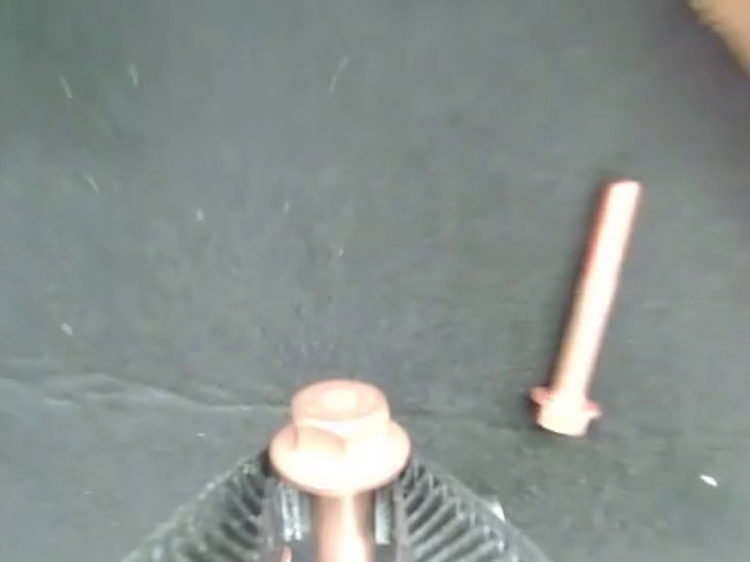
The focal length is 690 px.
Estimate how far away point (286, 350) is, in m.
0.208
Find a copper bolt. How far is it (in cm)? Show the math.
Pixel: (564, 408)
Opposite edges: (560, 432), (603, 196)
Size in the image = √((603 − 560)² + (432 − 196)²) = 240 px
Actual size ≈ 6.9 cm
Distance = focal length × actual size / size in the image = 690 × 6.9 / 240 = 19.8 cm
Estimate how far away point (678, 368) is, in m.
0.214
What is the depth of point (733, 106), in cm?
19.1
